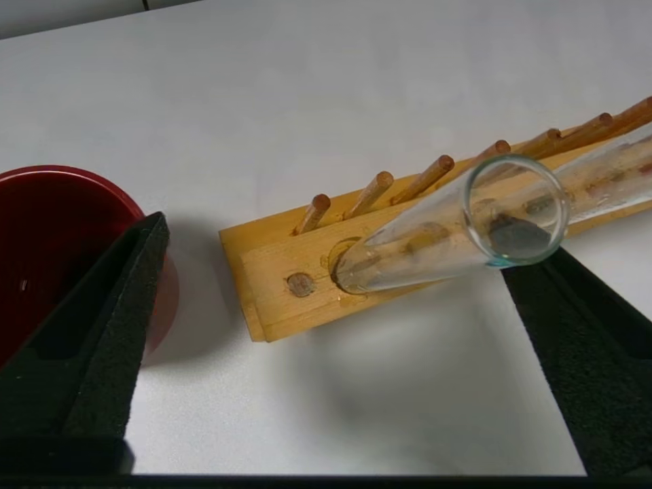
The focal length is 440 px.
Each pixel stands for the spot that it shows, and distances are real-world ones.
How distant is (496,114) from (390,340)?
0.17 metres

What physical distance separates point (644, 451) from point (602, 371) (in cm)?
1.4

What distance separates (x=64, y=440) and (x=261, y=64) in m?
0.26

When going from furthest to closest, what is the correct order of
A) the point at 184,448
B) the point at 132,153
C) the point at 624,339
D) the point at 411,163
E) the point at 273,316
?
the point at 411,163
the point at 132,153
the point at 184,448
the point at 273,316
the point at 624,339

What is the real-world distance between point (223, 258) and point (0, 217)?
4.38 inches

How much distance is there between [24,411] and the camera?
6.3 centimetres

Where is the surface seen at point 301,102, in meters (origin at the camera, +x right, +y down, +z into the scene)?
(-0.016, -0.089, 0.275)

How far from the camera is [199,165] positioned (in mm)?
255

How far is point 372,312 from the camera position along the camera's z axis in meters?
0.26

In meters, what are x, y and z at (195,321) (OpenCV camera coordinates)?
(-0.072, 0.042, 0.236)

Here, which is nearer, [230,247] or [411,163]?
[230,247]

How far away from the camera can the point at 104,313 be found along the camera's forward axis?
0.08 metres

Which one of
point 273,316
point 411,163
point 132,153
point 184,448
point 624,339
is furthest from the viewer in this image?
point 411,163

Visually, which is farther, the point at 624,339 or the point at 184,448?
the point at 184,448

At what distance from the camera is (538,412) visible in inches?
10.26

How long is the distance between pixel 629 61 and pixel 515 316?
212 mm

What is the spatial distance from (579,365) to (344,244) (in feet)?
0.30

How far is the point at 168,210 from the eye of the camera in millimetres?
246

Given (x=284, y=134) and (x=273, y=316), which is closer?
(x=273, y=316)

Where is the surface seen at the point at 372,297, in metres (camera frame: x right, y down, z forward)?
(0.017, 0.020, 0.166)

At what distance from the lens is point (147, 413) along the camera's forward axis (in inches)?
8.76

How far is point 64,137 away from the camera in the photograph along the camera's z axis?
24.4 centimetres

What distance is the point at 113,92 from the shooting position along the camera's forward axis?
255mm
